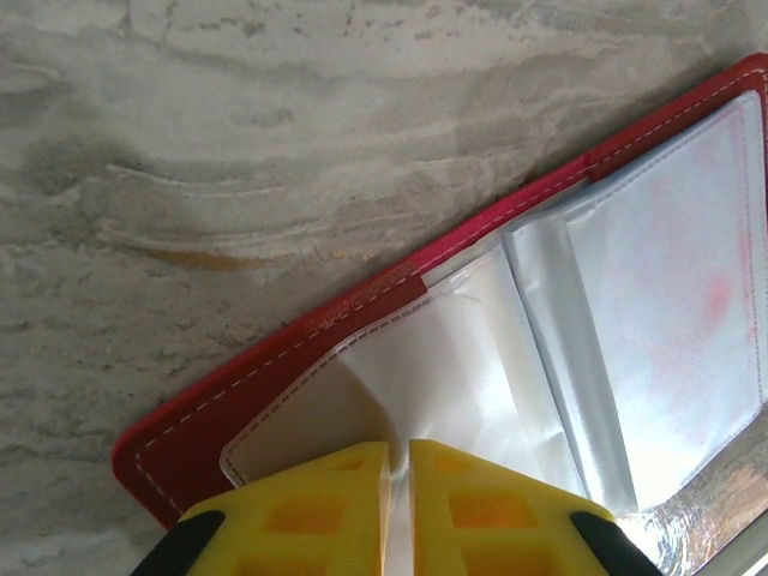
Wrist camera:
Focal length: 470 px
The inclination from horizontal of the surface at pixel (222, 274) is 0 deg.
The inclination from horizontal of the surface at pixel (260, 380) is 5 deg.
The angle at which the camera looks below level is 61 deg.
